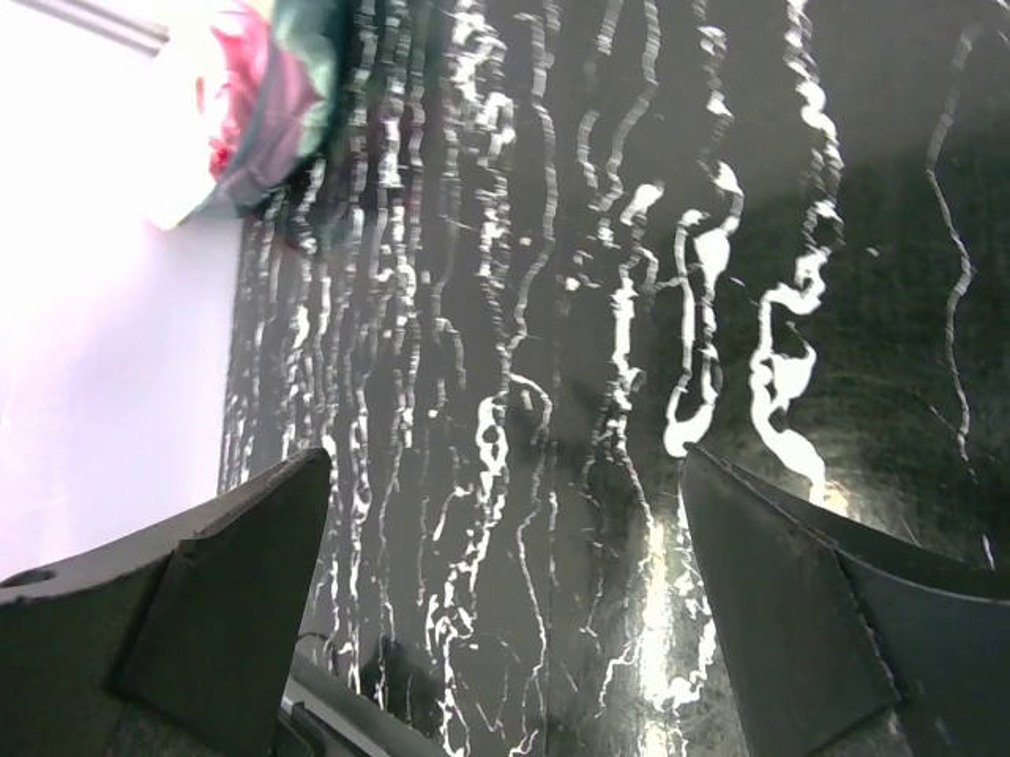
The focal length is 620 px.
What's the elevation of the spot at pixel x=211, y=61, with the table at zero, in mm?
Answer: 104 millimeters
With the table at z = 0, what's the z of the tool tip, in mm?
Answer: 121 millimeters
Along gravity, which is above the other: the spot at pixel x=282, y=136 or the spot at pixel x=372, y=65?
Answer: the spot at pixel x=282, y=136
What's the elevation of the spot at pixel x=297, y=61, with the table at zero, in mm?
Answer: 48 millimeters
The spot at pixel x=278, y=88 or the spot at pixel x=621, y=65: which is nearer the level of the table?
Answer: the spot at pixel x=621, y=65
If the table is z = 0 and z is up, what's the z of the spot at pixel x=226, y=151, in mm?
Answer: 75 millimeters
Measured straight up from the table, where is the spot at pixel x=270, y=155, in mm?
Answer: 38 millimeters
